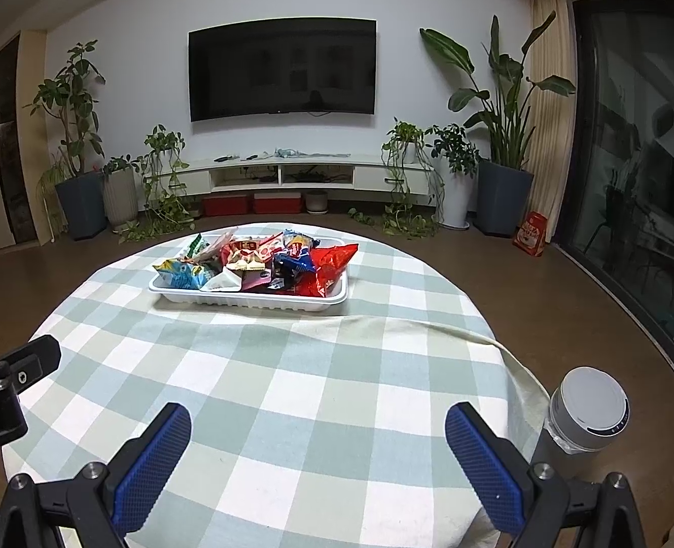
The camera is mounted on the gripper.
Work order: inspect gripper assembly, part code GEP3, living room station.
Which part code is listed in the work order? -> GEP3
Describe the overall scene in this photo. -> A living room is seen from a robot's viewpoint, with dark gripper fingers at the bottom edge. A round table under a checked cloth holds a tray of colorful packaged snacks. Behind it are potted plants and a low white cabinet against a pale wall.
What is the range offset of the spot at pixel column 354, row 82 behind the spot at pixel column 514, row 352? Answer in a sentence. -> The spot at pixel column 354, row 82 sits deeper in the scene than the spot at pixel column 514, row 352, by 0.87 m.
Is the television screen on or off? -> Off
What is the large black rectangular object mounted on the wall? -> A television
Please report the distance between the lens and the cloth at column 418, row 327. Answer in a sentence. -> The distance between the lens and the cloth at column 418, row 327 is 0.37 m.
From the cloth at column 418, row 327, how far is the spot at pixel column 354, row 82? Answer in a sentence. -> Between the cloth at column 418, row 327 and the spot at pixel column 354, row 82, the distance is 2.12 m.
